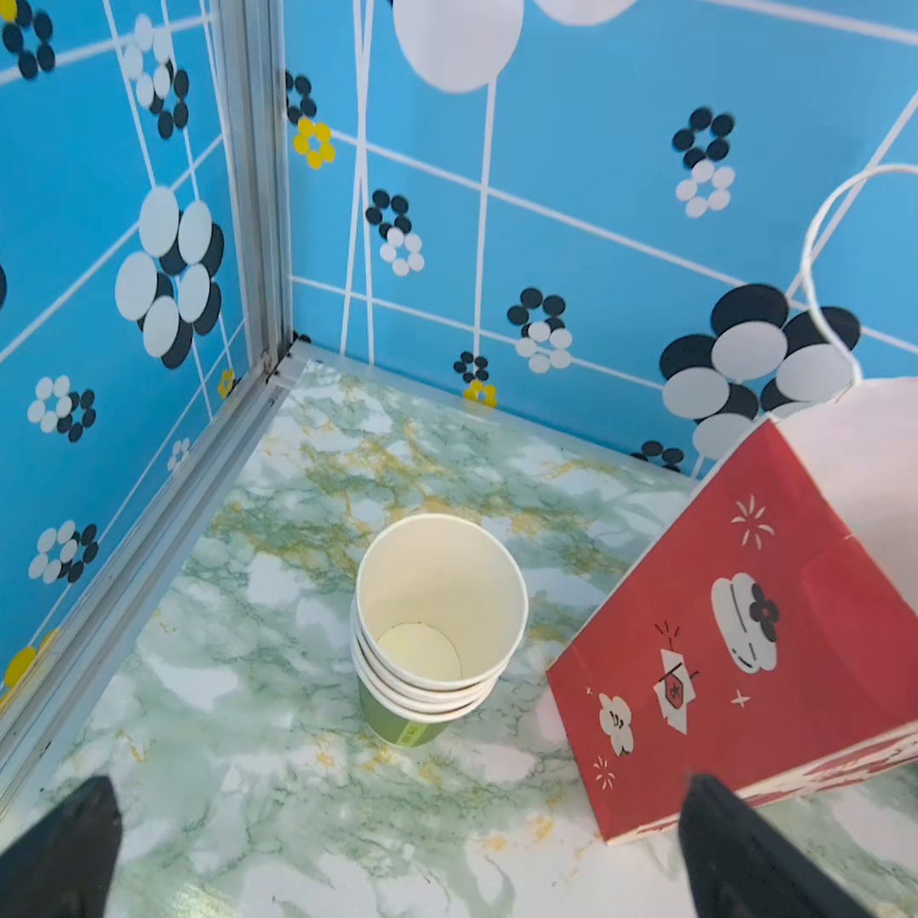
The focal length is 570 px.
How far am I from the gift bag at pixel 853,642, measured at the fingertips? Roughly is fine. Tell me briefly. 194 mm in a straight line.
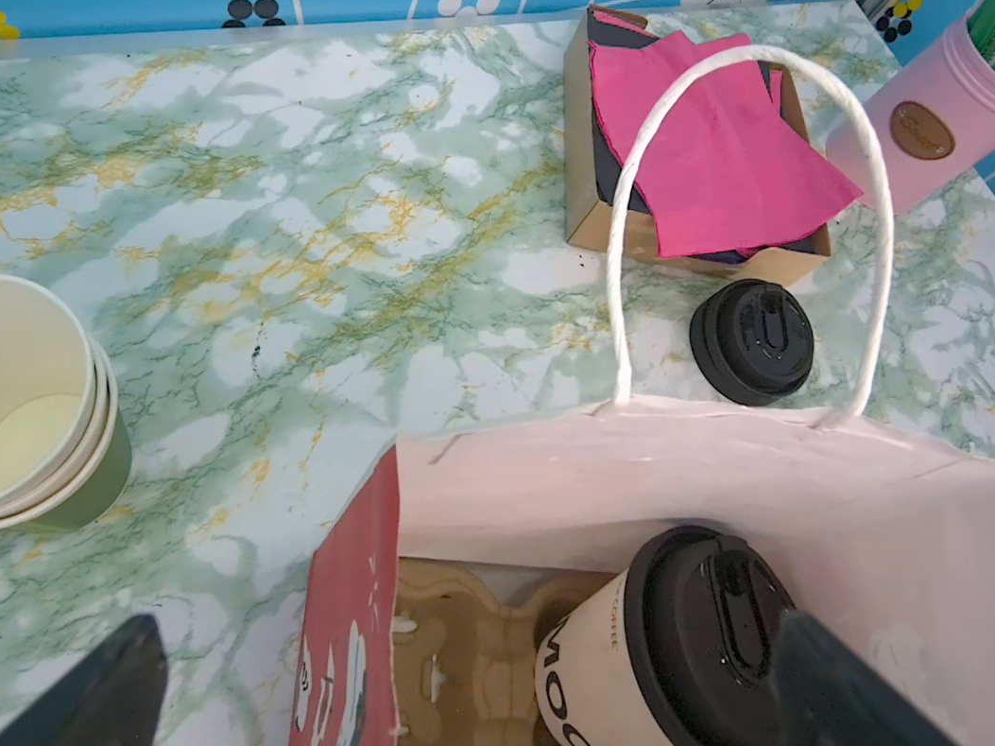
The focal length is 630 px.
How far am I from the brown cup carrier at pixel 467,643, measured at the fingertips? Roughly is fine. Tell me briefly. 285 mm in a straight line.
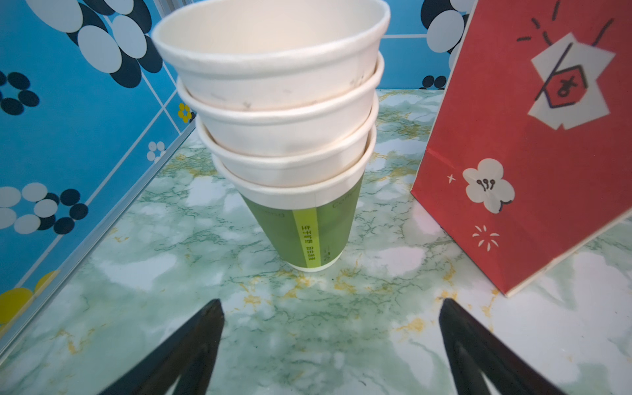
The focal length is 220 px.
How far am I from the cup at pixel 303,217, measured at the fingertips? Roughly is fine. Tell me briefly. 40 mm in a straight line.
